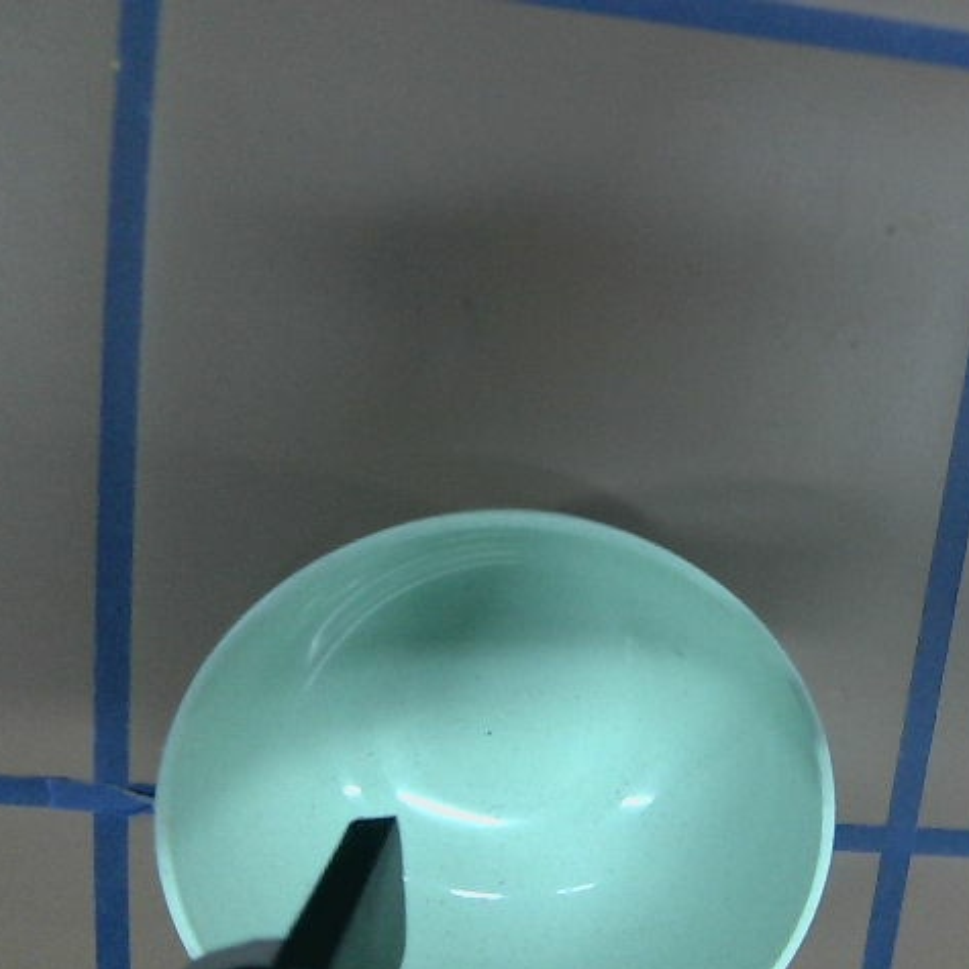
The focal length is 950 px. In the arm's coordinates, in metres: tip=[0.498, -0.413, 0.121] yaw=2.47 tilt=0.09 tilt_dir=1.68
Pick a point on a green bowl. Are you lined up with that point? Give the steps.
Green bowl: at (590, 743)
Where the gripper would land: (636, 643)
Gap right in the image ≈ -0.013 m
Gap up in the image ≈ -0.028 m
Image right, in the arm's axes = (cos(yaw), sin(yaw)) = (cos(2.47), sin(2.47)) = (-0.783, 0.622)
Image up, in the arm's axes = (-sin(yaw), cos(yaw)) = (-0.622, -0.783)
Move = gap right · image right + gap up · image up = -0.013 · (-0.783, 0.622) + (-0.028) · (-0.622, -0.783) = (0.028, 0.014) m
Goal = tip + move = (0.498, -0.413) + (0.028, 0.014) = (0.526, -0.399) m
Length of the move = √(0.028² + 0.014²) = 0.031 m
Lined up (within 0.02 m)? 0.031 ≥ 0.02, so no
